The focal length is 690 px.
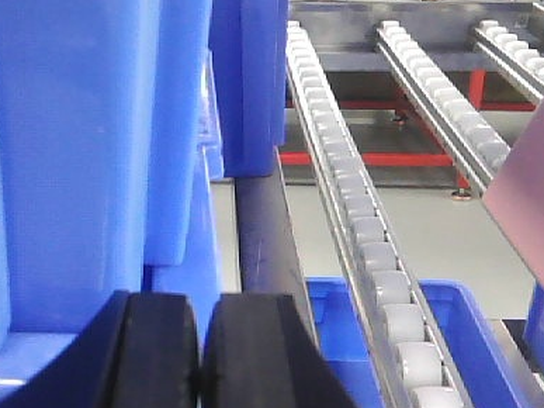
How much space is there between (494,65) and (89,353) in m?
1.060

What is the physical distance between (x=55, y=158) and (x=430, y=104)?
0.686m

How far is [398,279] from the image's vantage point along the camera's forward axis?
19.30 inches

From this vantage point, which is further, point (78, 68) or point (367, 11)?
point (367, 11)

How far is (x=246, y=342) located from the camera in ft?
0.333

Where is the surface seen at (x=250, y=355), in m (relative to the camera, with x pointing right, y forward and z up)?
(-0.003, 0.098, -0.021)

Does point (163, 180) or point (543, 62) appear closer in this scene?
point (163, 180)

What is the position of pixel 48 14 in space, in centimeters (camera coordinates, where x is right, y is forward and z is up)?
(-4.8, 14.6, 4.1)

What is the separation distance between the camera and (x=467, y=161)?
64.9 cm

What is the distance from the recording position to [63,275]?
7.16 inches

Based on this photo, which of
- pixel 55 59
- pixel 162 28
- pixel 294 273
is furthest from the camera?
pixel 294 273

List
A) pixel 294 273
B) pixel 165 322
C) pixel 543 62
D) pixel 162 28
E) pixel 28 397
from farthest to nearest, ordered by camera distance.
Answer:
pixel 543 62, pixel 294 273, pixel 162 28, pixel 165 322, pixel 28 397

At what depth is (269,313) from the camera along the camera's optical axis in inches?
4.36

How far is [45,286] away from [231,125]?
0.395m

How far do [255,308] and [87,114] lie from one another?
0.245ft

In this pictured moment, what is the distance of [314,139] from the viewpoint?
0.739 meters

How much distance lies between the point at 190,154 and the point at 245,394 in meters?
0.138

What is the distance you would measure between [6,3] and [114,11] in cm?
2.3

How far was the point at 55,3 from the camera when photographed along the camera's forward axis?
0.145m

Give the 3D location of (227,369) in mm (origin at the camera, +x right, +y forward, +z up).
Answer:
(-6, 95, -22)

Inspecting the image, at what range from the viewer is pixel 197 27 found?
0.201 meters

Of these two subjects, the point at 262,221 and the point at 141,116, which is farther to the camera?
the point at 262,221

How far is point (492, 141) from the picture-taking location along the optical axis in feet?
2.154
